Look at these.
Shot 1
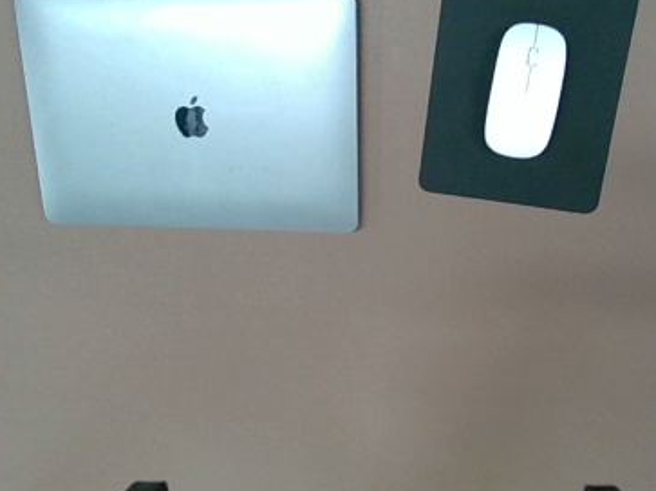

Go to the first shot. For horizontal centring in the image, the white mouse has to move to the left.
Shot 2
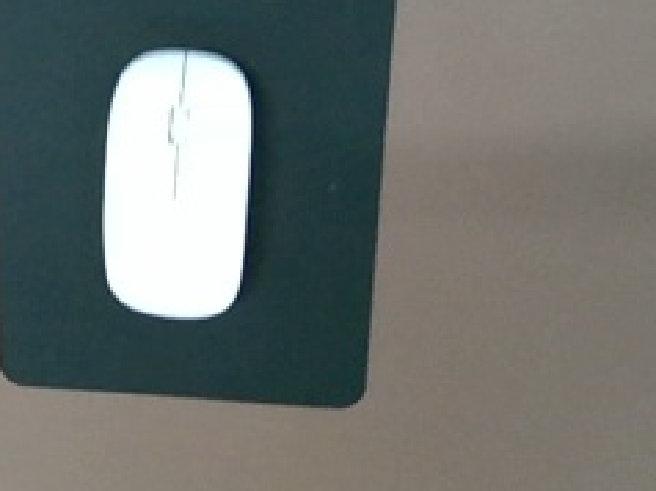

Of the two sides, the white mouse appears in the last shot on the left.
